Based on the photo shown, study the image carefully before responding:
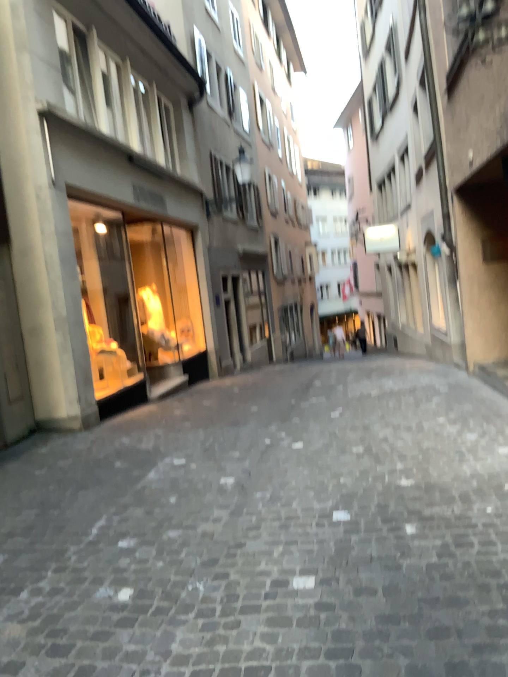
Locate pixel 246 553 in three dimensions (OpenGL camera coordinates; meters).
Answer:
(-0.03, -1.14, -2.91)

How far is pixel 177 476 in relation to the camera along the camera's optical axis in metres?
4.29

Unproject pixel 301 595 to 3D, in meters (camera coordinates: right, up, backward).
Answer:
(0.21, -1.14, -2.44)

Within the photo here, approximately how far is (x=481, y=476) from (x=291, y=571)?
1.55 m

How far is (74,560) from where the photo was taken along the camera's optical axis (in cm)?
300

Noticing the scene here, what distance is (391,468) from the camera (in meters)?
3.92

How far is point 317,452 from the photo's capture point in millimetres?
4566

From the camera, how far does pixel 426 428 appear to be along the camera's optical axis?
479 cm

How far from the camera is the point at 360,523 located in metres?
3.07

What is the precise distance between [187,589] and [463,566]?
4.08 ft

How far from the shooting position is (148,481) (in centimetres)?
420

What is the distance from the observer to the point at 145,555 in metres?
3.00

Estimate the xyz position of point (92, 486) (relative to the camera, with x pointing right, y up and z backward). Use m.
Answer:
(-1.18, -1.14, -4.16)

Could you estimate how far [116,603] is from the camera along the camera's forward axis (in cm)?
257

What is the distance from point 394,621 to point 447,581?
0.35 m
